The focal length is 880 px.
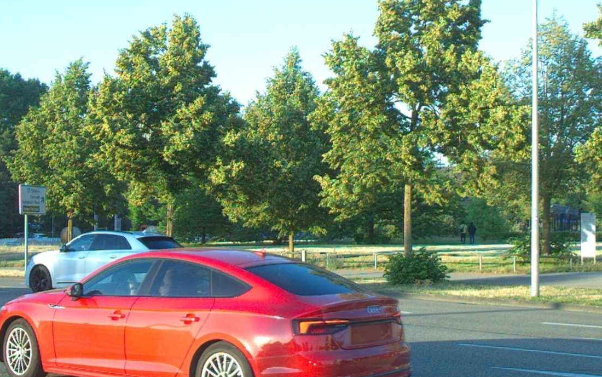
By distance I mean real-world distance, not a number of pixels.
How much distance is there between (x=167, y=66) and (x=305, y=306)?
86.8 ft

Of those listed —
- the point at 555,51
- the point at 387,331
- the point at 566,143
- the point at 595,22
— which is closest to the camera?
the point at 387,331

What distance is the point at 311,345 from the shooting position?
6830mm

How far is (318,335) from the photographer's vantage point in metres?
6.84

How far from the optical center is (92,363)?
27.3 feet

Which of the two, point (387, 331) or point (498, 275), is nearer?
point (387, 331)

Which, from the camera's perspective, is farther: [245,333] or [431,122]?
[431,122]

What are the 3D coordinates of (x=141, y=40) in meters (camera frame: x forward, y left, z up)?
(34.40, 6.23, 5.50)

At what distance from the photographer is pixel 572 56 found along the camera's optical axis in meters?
32.9

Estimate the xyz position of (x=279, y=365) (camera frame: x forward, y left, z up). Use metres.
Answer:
(6.93, 0.17, -1.33)

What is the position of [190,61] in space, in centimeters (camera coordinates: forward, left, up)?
(3257, 408, 447)

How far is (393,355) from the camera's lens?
6.88 meters

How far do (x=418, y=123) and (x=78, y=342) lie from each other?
19.7 meters

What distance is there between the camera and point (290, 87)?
40.5m

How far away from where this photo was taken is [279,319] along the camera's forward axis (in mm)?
7038

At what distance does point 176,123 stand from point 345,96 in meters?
9.39

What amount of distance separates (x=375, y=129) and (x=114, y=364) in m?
19.2

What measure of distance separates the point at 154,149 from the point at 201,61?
12.3ft

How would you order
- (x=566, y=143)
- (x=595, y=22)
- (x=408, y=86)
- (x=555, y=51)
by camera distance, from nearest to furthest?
(x=595, y=22) → (x=408, y=86) → (x=566, y=143) → (x=555, y=51)

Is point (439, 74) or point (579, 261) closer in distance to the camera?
point (439, 74)

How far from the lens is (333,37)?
1009 inches

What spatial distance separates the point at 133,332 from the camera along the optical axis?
312 inches

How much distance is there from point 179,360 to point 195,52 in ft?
87.3
